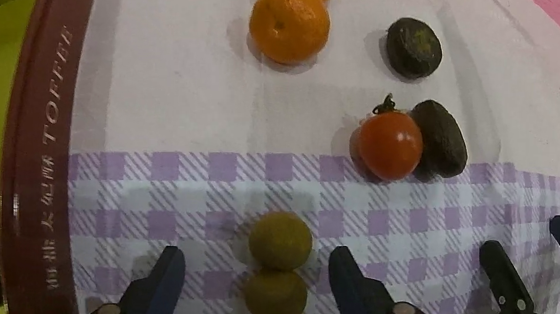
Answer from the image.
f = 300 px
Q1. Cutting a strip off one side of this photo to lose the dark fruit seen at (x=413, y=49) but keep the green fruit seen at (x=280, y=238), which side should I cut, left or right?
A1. Right

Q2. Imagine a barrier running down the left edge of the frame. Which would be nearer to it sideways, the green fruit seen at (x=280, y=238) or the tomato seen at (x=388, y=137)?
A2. The green fruit

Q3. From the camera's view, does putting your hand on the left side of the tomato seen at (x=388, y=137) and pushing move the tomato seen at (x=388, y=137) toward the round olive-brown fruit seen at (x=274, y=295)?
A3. No

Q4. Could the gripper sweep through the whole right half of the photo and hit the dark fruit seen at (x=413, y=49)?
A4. Yes

